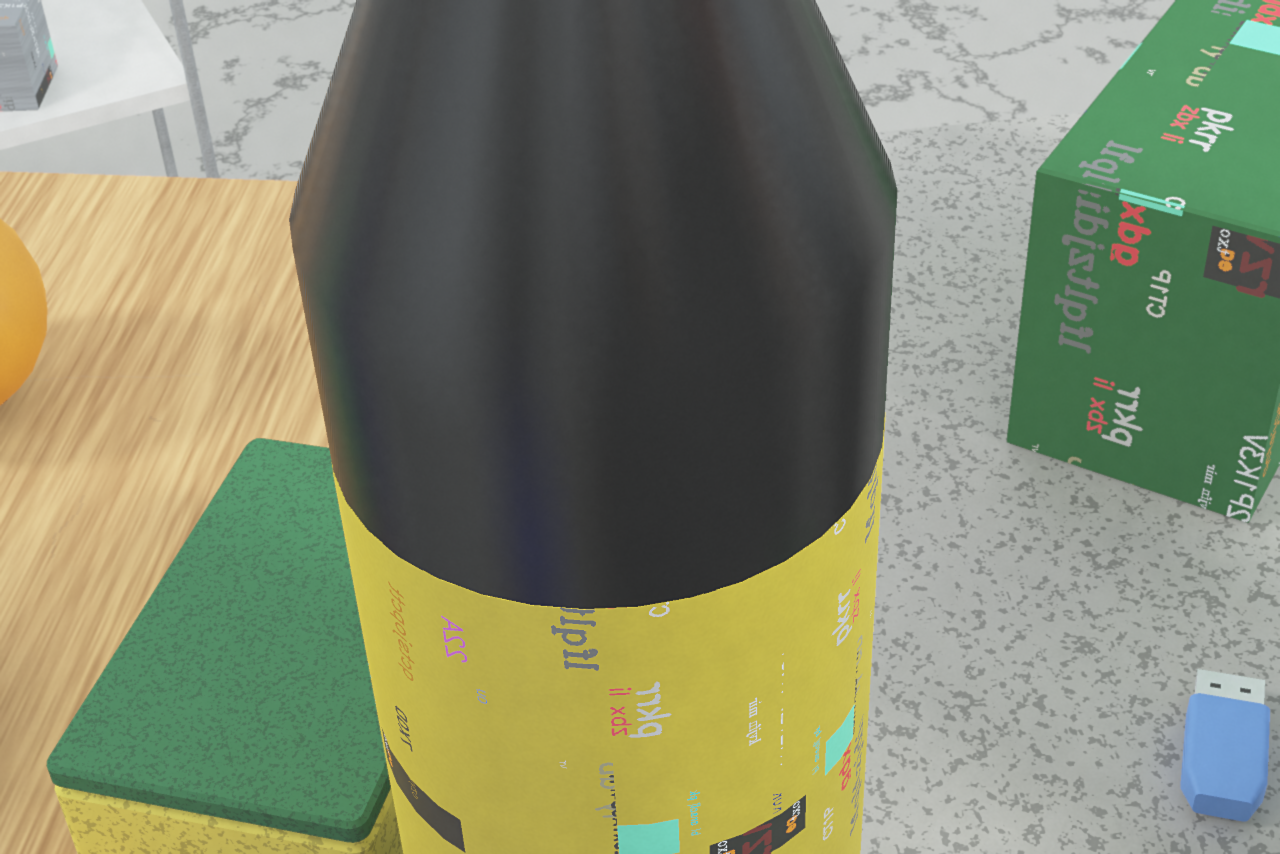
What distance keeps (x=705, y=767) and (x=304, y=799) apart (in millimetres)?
125

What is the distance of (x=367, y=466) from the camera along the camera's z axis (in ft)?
0.785

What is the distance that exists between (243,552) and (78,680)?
56 millimetres

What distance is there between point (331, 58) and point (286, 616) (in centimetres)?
178.0

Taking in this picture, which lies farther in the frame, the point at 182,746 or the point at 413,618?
the point at 182,746

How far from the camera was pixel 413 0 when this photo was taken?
209 mm

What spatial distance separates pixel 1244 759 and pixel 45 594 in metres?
0.271

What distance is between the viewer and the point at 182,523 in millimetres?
471

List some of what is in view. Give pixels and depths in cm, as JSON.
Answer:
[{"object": "plug", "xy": [1226, 746], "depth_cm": 39.7}]

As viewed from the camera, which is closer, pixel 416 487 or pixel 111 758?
pixel 416 487

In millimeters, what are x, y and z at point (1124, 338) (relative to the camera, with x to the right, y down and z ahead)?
(112, -21, 448)

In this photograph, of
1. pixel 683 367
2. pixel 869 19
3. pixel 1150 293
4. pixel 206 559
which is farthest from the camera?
pixel 869 19

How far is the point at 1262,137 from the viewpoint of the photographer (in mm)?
440

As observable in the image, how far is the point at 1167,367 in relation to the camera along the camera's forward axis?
0.446m

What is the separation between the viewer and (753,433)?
0.738 feet

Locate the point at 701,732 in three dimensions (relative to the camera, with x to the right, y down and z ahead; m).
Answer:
(0.008, 0.040, 0.254)

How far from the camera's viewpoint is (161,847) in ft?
1.225

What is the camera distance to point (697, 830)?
0.266m
